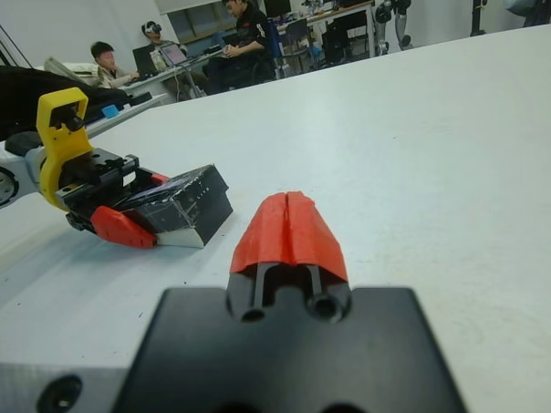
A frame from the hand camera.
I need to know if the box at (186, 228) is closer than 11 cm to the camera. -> No
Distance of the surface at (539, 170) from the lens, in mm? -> Around 167 mm
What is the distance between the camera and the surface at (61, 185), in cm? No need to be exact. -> Around 25 cm
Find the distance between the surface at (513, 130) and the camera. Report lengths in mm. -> Around 210 mm
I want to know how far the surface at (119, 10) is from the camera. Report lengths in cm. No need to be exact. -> Around 343 cm
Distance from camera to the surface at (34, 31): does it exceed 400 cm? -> No
